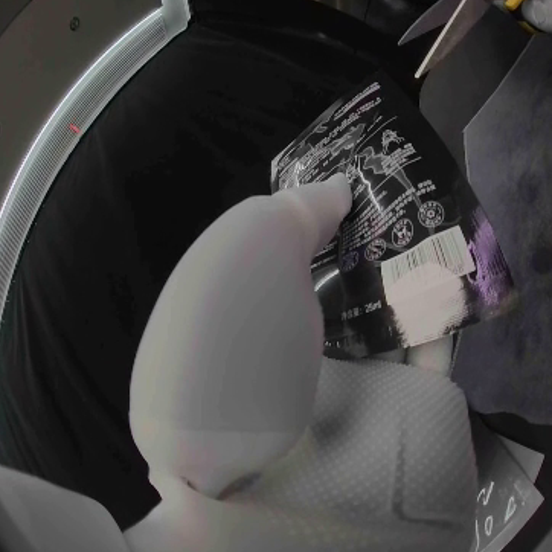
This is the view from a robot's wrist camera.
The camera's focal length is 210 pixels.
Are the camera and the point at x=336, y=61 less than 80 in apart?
Yes.
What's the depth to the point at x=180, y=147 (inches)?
30.4 in.
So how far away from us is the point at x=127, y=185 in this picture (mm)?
743 mm.
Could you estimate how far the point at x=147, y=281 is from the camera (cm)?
66.5 cm.
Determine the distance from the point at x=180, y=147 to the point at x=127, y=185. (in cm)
28.1 cm.
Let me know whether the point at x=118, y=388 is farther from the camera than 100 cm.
No.
